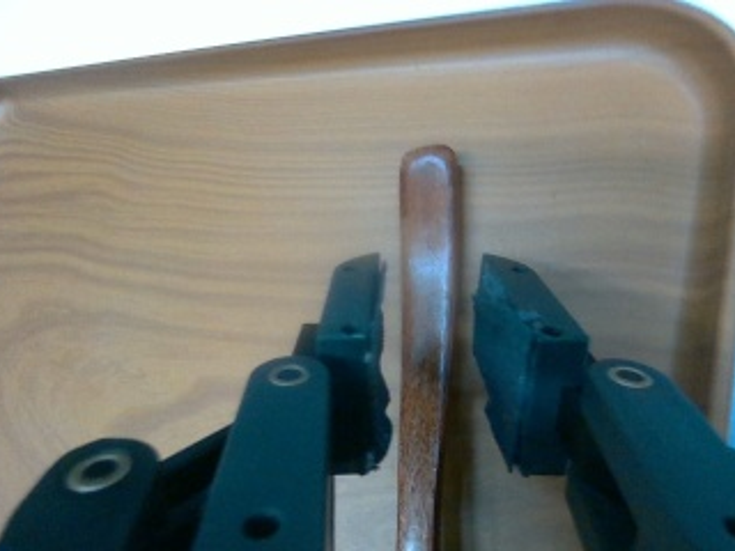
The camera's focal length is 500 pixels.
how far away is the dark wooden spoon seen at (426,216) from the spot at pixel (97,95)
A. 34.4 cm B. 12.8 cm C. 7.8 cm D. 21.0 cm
D.
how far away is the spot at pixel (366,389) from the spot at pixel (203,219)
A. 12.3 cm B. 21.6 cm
A.
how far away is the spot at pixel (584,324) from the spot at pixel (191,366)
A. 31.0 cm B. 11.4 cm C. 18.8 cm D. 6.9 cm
B.
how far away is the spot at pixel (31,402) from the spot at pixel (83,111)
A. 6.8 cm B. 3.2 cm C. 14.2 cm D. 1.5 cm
C.
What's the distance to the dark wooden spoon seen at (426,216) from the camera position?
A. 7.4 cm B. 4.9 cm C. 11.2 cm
C.
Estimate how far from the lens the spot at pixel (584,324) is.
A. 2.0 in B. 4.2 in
B.
